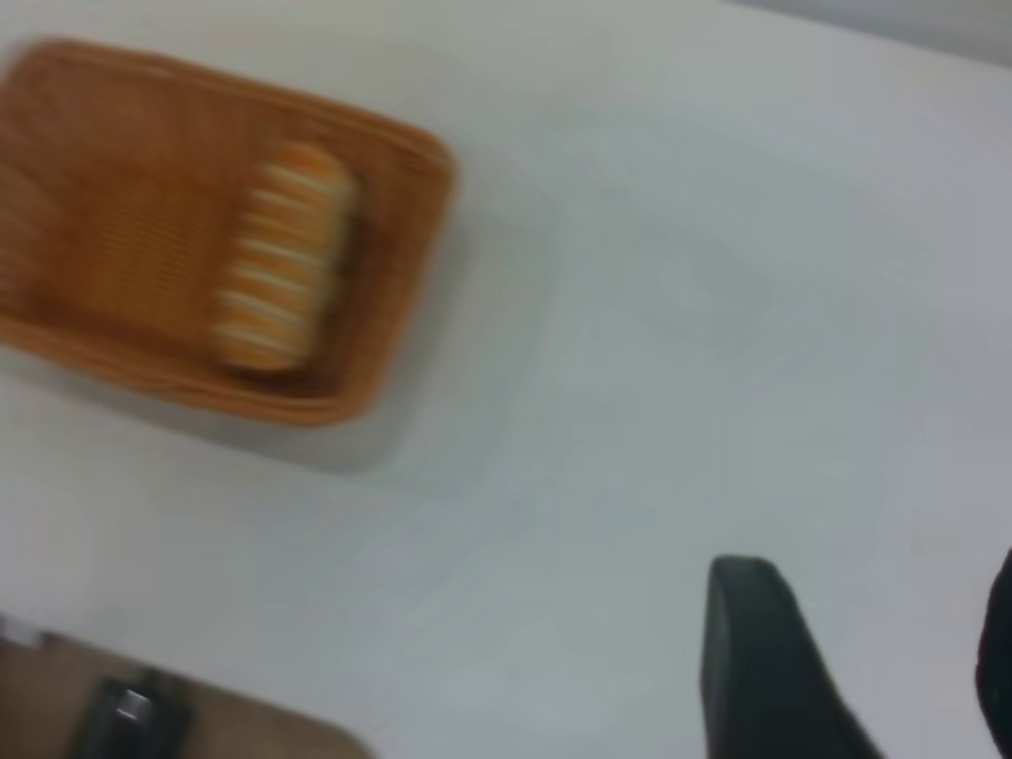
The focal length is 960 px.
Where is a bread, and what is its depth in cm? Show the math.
Pixel: (285, 253)
Edge pixels: (249, 369), (325, 151)
Apparent span = √((325 - 249)² + (369 - 151)²) = 231 px
Actual span ≈ 14.3 cm
Depth = focal length · actual span / apparent span = 960 · 14.3 / 231 = 59.4 cm
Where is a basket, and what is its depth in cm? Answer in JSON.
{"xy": [111, 206], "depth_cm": 66.5}
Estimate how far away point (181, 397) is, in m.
0.540
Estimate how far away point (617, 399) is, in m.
0.619
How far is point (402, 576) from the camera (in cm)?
58.0
